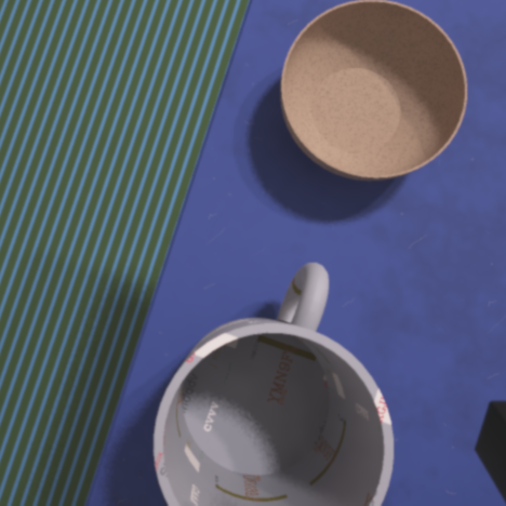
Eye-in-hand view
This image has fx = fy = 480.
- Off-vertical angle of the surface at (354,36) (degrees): 42
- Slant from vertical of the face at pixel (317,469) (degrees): 1
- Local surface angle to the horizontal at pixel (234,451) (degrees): 0
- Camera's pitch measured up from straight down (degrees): 7
